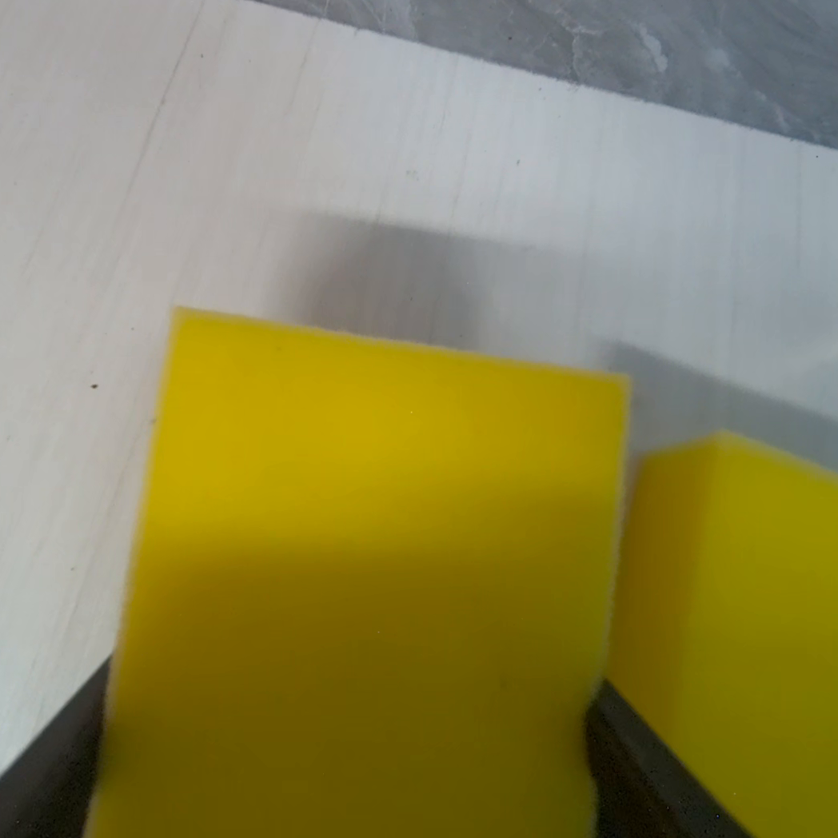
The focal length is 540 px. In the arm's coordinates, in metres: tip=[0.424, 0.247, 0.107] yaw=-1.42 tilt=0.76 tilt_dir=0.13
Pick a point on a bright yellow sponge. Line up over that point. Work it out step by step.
Bright yellow sponge: at (353, 562)
Where the gripper would land: (348, 668)
Error right in the picture ≈ 0.001 m
Error up in the picture ≈ 0.017 m
Picture right, in the arm's axes = (cos(yaw), sin(yaw)) = (cos(-1.42), sin(-1.42)) = (0.150, -0.989)
Picture up, in the arm's axes = (-sin(yaw), cos(yaw)) = (0.989, 0.150)
Move = error right × picture right + error up × picture up = 0.001 × (0.150, -0.989) + 0.017 × (0.989, 0.150) = (0.017, 0.002) m
New position = tip + move = (0.424, 0.247) + (0.017, 0.002) = (0.441, 0.249) m
Distance to move = √(0.017² + 0.002²) = 0.017 m
Lined up before moving (within 0.02 m)? 0.017 < 0.02, so yes
